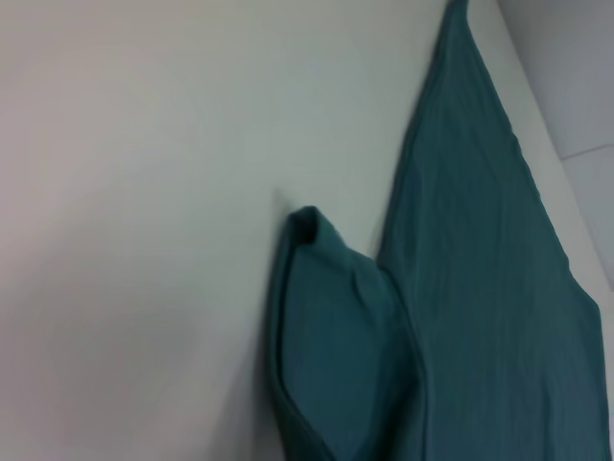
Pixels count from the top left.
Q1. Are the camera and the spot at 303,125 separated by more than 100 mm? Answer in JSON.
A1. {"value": true}

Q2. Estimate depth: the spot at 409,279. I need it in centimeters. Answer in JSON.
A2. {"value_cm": 30.3}

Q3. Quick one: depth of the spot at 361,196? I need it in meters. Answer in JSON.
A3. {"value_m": 0.303}

